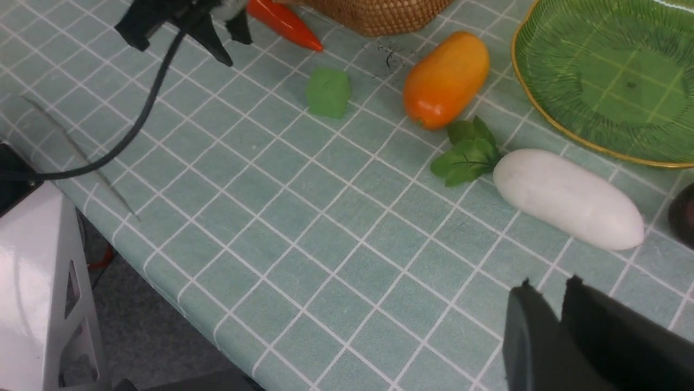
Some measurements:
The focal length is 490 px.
Which edge of the photo, left or right, is the white radish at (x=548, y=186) nearer to?
Right
If you covered the half of the photo that does show the white radish, which half would stay visible, right or left?
Left
